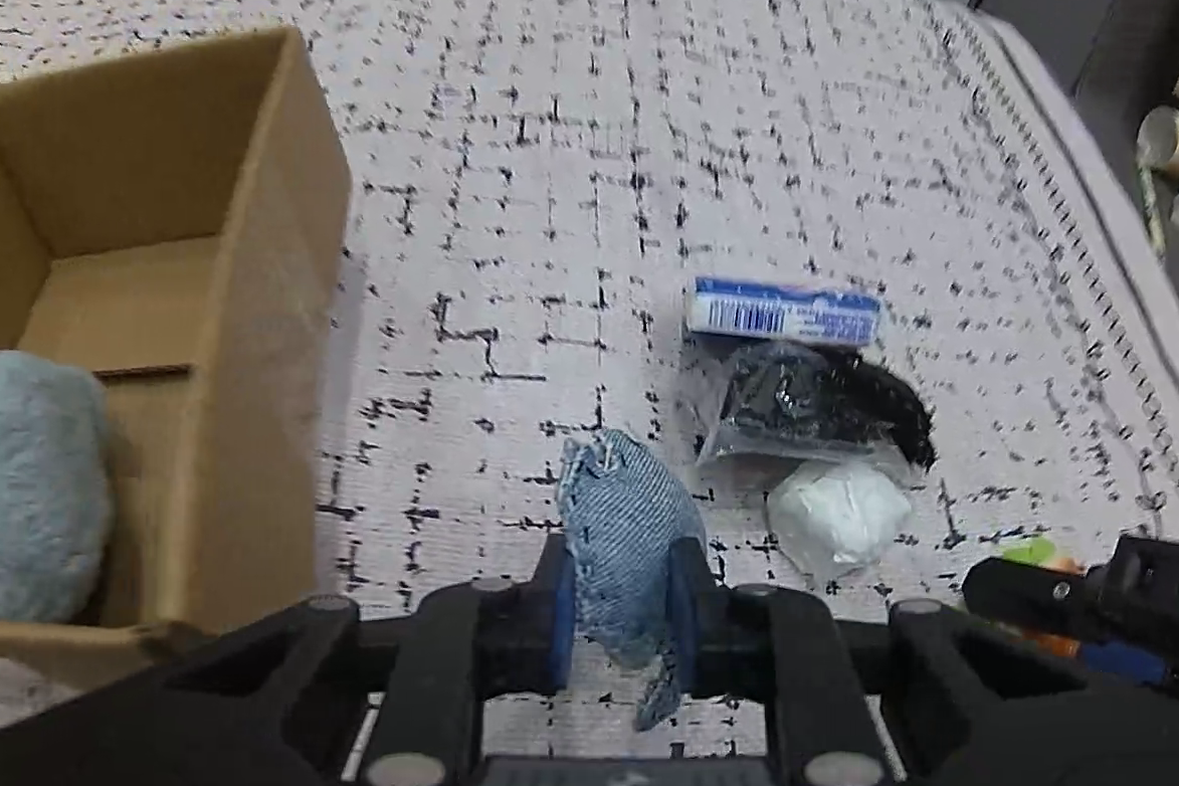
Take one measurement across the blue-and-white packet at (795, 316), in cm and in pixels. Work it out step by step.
True size ≈ 7.3 cm
Edges: (687, 303), (877, 326)
Size in the image = √((877 − 687)² + (326 − 303)²) = 191 px
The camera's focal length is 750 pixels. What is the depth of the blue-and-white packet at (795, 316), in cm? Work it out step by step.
Depth = focal length × true size / size in the image = 750 × 7.3 / 191 = 28.7 cm
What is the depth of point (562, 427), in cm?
27.3
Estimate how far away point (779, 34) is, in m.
0.46
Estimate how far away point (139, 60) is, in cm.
20.1
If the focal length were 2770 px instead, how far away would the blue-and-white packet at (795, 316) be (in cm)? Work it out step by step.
Depth = focal length × true size / size in the image = 2770 × 7.3 / 191 = 105.9 cm
